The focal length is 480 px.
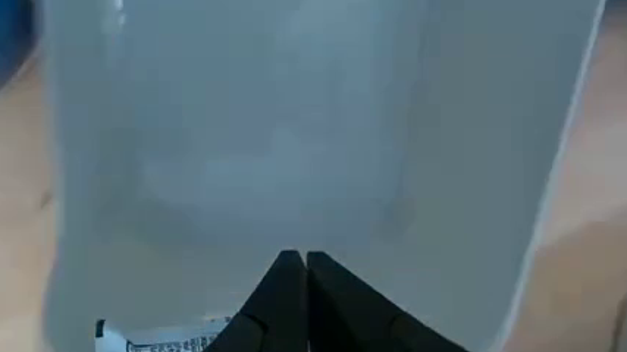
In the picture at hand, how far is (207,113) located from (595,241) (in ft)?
0.656

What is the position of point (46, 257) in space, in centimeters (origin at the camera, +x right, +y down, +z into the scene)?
(-11.3, 3.4, 18.7)

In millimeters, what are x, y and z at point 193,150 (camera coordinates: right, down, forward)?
(-48, -10, 185)

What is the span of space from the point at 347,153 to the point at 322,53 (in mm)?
41

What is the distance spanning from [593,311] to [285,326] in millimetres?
252

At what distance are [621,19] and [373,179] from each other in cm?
12.2

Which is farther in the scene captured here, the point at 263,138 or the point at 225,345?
the point at 263,138

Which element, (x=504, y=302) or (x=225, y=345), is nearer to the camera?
(x=225, y=345)

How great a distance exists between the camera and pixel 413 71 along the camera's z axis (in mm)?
192

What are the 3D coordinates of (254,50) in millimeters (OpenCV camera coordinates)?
(-23, -47, 178)

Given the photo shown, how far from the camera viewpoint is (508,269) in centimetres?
15.0

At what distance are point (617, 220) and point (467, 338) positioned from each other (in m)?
0.137

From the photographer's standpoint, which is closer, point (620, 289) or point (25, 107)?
point (25, 107)

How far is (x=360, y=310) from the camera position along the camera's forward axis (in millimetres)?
76

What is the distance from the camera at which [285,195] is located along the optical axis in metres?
0.200

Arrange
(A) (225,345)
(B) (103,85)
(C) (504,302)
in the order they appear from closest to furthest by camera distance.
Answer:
(A) (225,345)
(C) (504,302)
(B) (103,85)

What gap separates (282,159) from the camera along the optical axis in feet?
0.638

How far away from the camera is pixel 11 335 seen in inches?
7.73

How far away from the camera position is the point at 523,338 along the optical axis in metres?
0.261

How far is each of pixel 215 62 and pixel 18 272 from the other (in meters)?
0.122

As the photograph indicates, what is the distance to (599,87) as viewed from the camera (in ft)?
0.730

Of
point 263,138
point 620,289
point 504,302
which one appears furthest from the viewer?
point 620,289

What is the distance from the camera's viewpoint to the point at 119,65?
0.169 meters
